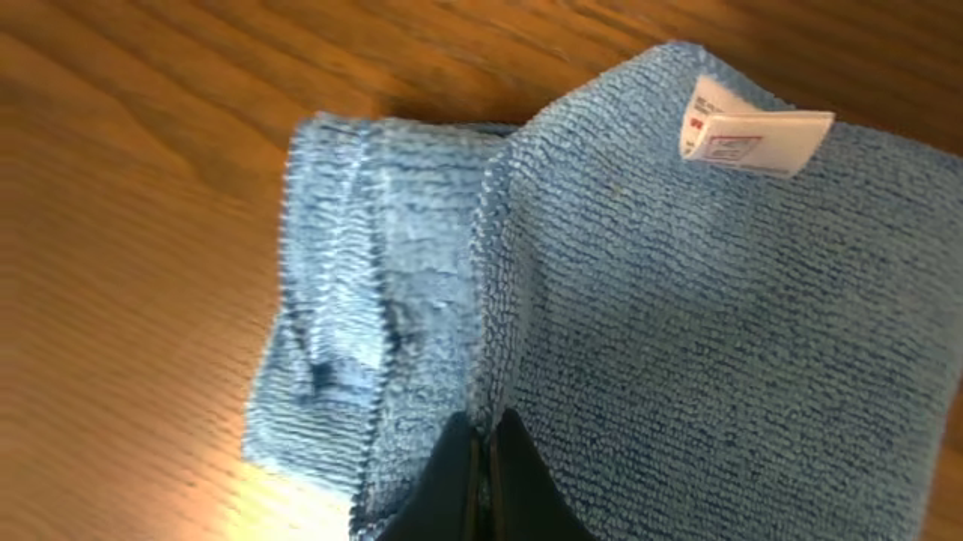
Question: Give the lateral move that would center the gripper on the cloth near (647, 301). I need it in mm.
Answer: My estimate is 43 millimeters right.

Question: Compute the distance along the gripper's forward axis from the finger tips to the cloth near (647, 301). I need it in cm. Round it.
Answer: Approximately 4 centimeters.

